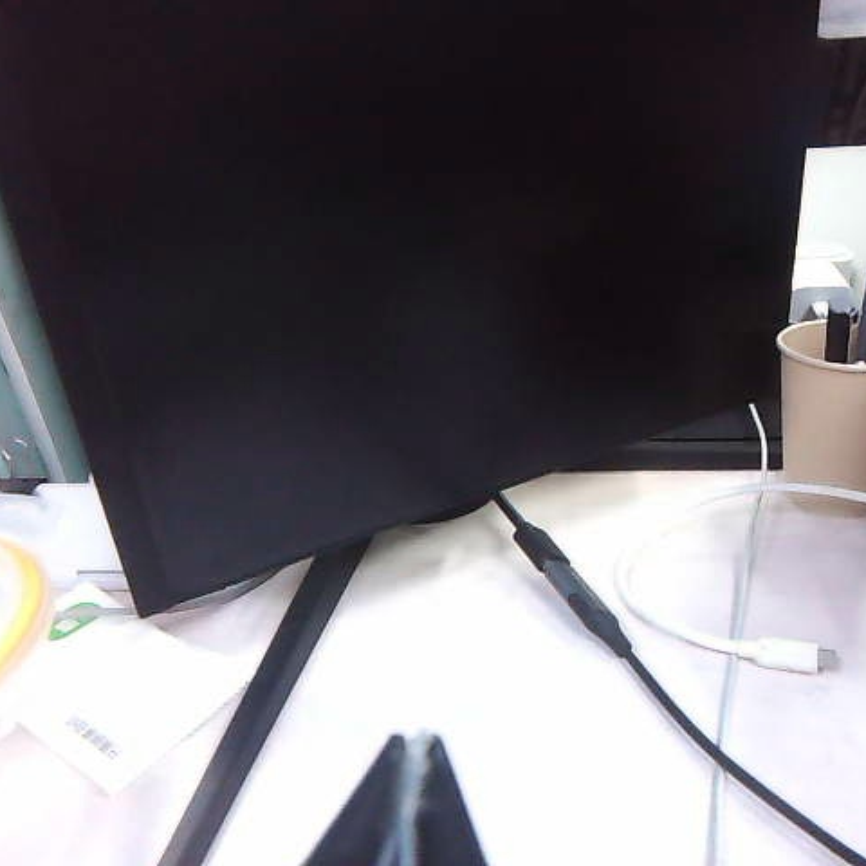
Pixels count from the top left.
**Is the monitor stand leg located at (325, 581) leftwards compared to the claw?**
Yes

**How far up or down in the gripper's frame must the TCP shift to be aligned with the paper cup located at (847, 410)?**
113 millimetres down

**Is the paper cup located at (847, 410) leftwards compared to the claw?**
No

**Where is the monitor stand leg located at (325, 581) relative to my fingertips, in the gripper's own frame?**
81 millimetres left, 185 millimetres down and 260 millimetres forward

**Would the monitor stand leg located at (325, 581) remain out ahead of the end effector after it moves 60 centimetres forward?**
No

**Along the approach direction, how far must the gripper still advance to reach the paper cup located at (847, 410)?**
311 millimetres

